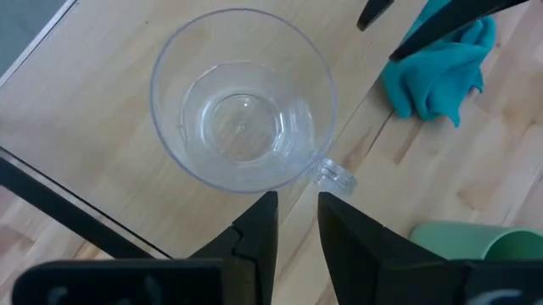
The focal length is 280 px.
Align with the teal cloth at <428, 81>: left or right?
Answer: right
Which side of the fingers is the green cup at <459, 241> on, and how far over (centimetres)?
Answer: right: 16.9 cm
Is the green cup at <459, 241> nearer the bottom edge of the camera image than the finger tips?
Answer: yes
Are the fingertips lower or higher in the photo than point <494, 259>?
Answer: higher
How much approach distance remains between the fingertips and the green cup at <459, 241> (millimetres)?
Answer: 124 mm
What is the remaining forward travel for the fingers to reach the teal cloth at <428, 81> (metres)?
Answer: 0.229 m
